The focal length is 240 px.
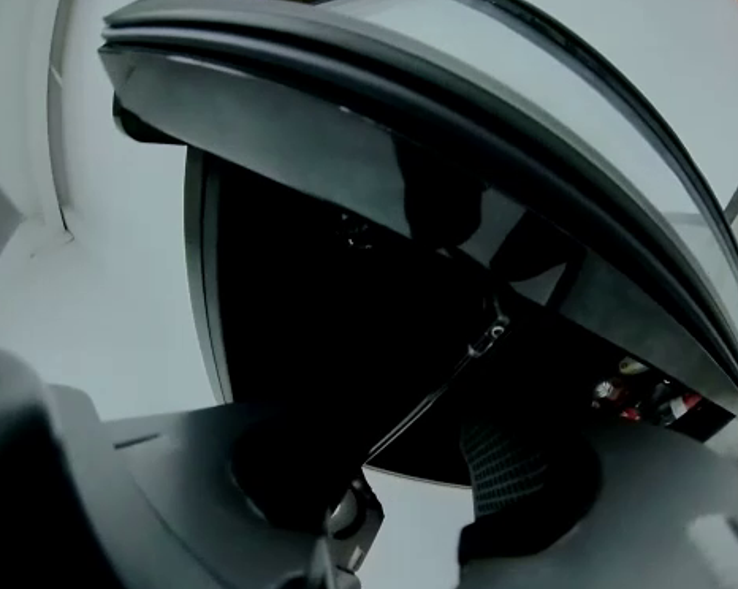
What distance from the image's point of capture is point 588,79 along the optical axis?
144 millimetres

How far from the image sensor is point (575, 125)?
188 mm

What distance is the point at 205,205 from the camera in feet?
0.419

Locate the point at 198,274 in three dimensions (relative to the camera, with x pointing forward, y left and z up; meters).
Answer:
(0.163, 0.125, 0.012)

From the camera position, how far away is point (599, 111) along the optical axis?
16.3 cm

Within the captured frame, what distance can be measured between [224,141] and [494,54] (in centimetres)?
30.7

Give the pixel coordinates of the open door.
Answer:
[543,122]

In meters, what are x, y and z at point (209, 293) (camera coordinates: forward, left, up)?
(0.175, 0.123, -0.002)

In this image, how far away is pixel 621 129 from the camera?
0.162m

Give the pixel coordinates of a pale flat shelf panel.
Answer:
(403,550)

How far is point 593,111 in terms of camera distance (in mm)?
167

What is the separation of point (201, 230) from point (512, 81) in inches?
13.46

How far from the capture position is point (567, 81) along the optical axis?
6.18 inches

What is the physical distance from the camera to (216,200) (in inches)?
4.93
